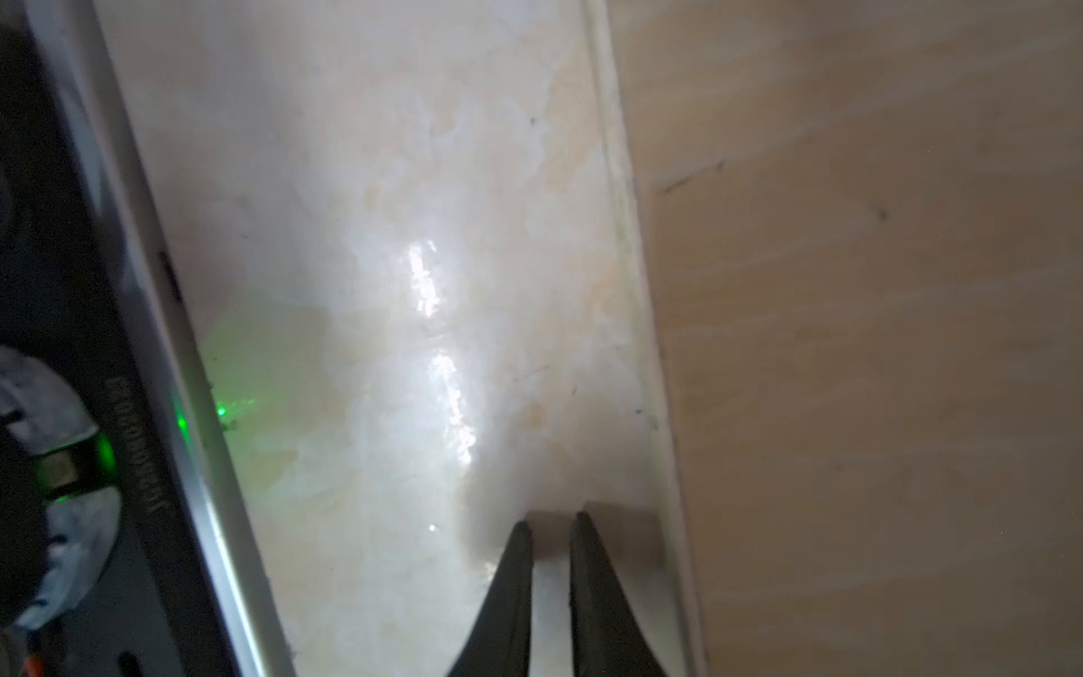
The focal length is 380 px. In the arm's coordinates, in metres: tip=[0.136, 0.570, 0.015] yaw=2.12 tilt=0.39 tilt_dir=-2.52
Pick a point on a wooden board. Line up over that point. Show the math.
Wooden board: at (878, 351)
Spot straight below the gripper: (547, 540)
Offset right in the picture ≈ 0.075 m
Offset up in the picture ≈ 0.048 m
Picture right, in the arm's axes = (cos(yaw), sin(yaw)) = (cos(2.12), sin(2.12)) = (-0.522, 0.853)
Picture up, in the arm's axes = (-sin(yaw), cos(yaw)) = (-0.853, -0.522)
Move = offset right × picture right + offset up × picture up = 0.075 × (-0.522, 0.853) + 0.048 × (-0.853, -0.522) = (-0.080, 0.039) m
Target = tip + move = (0.136, 0.570) + (-0.080, 0.039) = (0.056, 0.609) m
Distance to move = √((-0.080)² + 0.039²) = 0.089 m
Lined up already (within 0.02 m)? 0.089 ≥ 0.02, so no
